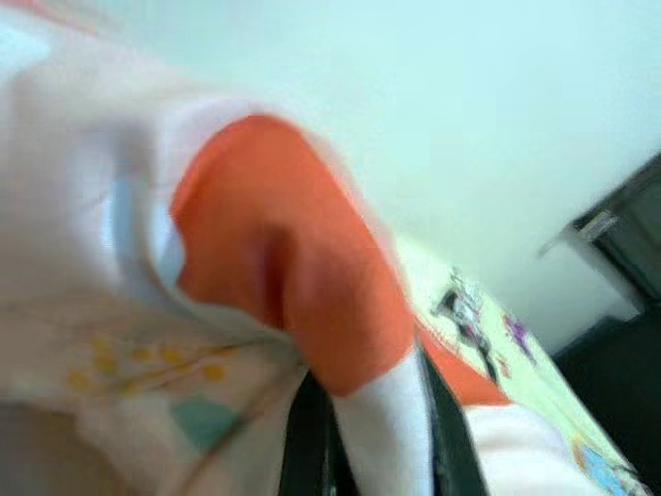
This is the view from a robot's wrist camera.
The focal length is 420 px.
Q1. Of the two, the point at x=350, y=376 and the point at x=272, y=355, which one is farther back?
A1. point at x=272, y=355

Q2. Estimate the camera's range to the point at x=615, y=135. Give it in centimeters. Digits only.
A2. 91

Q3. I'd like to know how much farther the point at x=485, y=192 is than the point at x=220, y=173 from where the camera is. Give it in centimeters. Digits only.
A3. 85

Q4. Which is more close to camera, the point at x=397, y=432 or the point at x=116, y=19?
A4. point at x=397, y=432

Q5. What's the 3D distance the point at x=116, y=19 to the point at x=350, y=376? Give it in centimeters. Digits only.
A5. 67

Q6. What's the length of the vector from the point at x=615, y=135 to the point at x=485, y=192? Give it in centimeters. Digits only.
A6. 31

